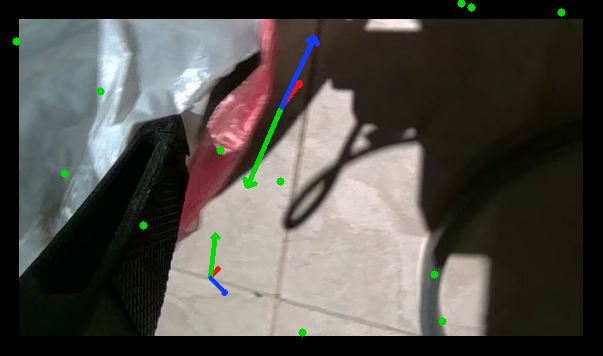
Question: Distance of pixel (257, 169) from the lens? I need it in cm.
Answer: The camera is 36.5 cm from pixel (257, 169).

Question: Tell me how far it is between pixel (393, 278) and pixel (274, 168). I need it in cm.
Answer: Around 11.2 cm.

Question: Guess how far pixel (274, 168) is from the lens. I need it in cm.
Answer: Pixel (274, 168) sits about 36.1 cm away.

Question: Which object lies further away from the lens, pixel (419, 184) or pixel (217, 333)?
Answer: Pixel (217, 333) is the farther one.

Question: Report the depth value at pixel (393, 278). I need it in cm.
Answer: Its depth is about 36.7 cm.

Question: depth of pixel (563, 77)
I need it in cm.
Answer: I'd estimate 28.9 cm.

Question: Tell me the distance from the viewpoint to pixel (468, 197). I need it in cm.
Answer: I'd estimate 32.7 cm.

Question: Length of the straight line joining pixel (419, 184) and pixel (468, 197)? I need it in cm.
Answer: Around 3.2 cm.

